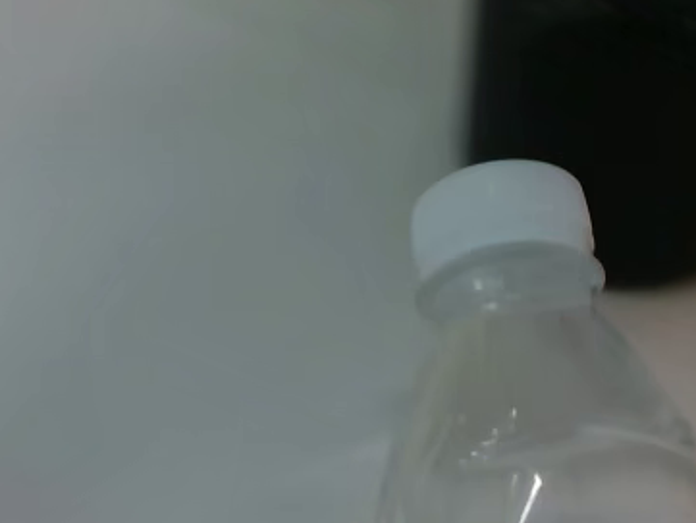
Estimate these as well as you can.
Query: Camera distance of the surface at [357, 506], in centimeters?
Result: The surface at [357, 506] sits about 26.7 cm away.
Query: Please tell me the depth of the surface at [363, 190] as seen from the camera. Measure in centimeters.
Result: 31.0 cm, roughly.
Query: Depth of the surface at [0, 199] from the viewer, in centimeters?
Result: The surface at [0, 199] sits about 31.4 cm away.
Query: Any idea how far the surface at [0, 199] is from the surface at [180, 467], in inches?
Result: approx 3.7 in
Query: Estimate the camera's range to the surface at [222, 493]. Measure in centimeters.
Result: Looks like 27.0 cm.
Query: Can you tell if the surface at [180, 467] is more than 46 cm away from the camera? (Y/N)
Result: N
